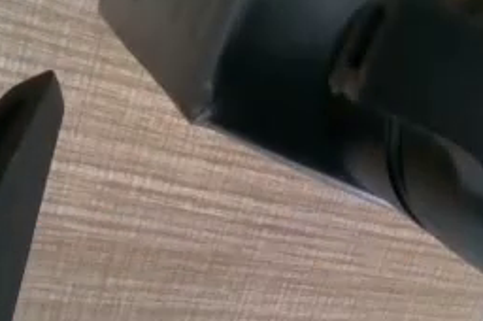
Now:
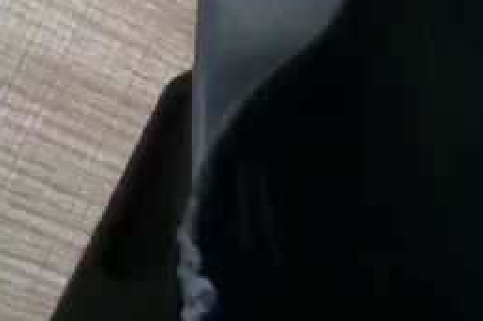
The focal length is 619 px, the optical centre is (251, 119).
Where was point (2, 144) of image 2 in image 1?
out of view
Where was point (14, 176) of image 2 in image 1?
out of view
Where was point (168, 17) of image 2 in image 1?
out of view
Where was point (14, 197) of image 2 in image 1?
out of view
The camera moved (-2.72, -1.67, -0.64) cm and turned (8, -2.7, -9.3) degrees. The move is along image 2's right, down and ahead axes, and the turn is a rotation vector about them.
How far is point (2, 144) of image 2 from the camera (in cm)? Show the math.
Match in image 1: out of view, so can't triangulate
Depth by eye ≈ 15.9 cm
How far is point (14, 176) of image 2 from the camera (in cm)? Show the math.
Match in image 1: out of view, so can't triangulate
Depth by eye ≈ 16.1 cm
